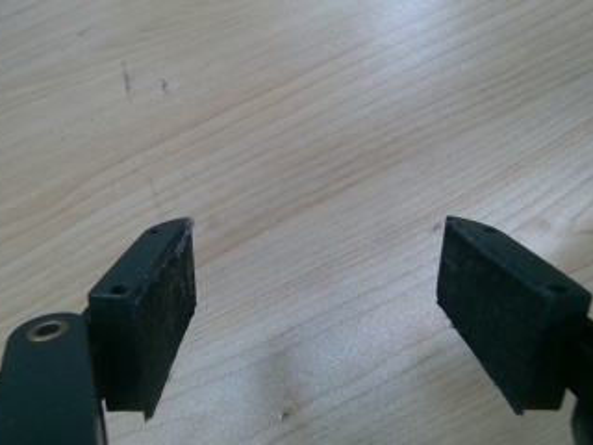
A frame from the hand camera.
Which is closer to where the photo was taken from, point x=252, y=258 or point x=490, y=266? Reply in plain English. Point x=490, y=266 is the nearer one.
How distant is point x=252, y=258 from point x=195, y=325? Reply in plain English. Around 0.034 m, point to point.
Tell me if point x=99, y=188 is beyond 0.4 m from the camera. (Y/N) N
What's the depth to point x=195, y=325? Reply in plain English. Around 0.153 m.
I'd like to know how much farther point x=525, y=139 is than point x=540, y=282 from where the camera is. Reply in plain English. My estimate is 0.098 m.
